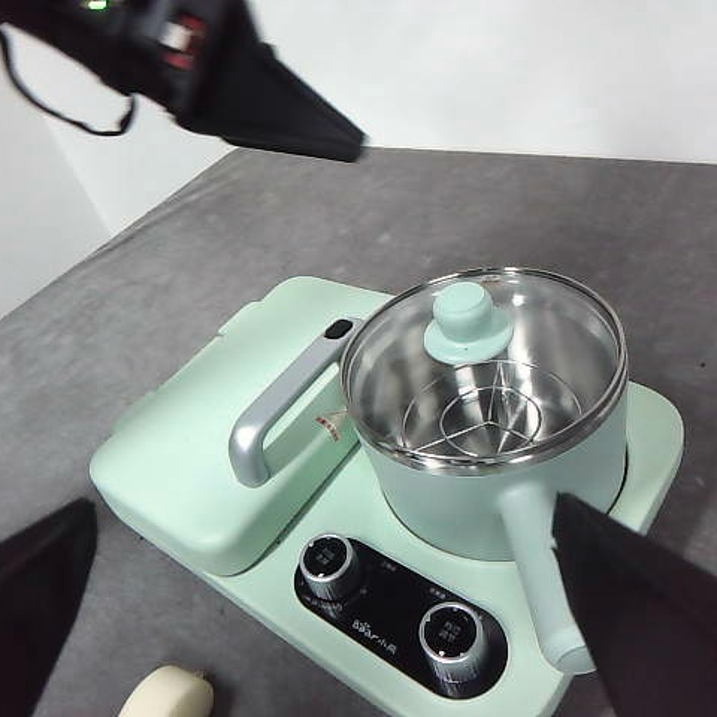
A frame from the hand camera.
Q1. Distance from the jaw tips to the pot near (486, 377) along the approach axis? A rough figure will do.
A1. 27 cm more.

Q2. what sideways move puts the gripper in line with the pot? A rough figure will do.
A2. That's 10 cm right.

